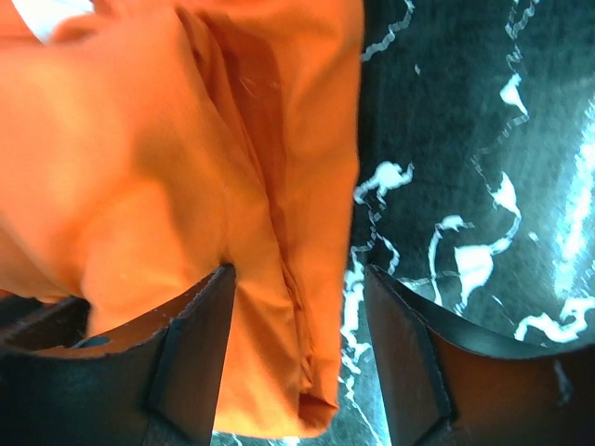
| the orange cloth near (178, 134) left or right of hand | left |
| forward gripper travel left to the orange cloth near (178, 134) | 2 centimetres |
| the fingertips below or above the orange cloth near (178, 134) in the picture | below |
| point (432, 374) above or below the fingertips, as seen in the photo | below |
